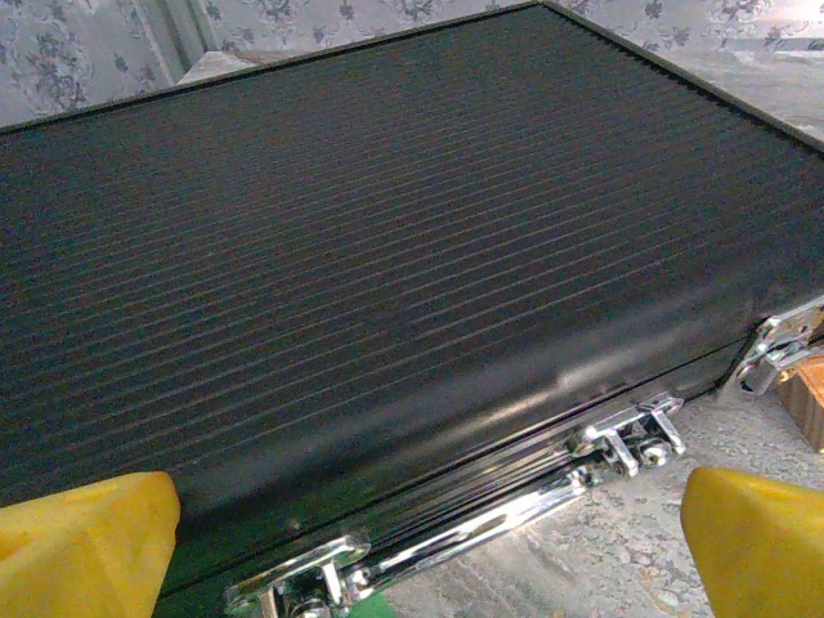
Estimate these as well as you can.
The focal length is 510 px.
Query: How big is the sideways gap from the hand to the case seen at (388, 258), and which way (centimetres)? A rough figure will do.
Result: left 1 centimetre
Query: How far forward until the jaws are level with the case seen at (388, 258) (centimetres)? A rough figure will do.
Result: 6 centimetres
